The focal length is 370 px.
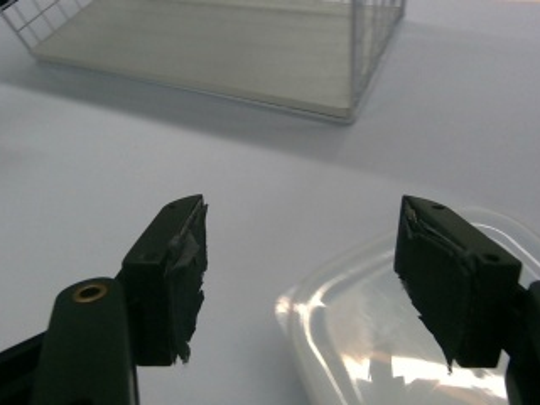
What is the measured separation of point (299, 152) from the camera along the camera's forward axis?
11.42 inches

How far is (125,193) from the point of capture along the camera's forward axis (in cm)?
29.5

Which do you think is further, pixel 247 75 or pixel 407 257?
pixel 247 75

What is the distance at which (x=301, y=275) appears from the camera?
0.232 metres

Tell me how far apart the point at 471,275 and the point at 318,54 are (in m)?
0.302

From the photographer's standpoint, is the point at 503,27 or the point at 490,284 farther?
the point at 503,27

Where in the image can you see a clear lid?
[353,338]

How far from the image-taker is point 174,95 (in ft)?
1.172

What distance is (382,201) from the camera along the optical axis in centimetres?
25.3

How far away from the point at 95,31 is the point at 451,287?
479 mm

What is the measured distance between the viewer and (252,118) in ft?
1.051

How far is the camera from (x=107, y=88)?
38.1 cm

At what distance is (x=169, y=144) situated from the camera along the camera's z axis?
0.320 metres

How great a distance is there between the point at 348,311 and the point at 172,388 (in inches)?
4.31

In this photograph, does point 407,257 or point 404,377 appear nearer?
point 407,257

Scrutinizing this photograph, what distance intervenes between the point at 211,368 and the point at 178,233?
6.23 inches

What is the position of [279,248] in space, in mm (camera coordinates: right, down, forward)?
(6, 31, 246)

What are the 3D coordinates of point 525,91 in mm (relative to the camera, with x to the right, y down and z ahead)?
(202, -88, 287)
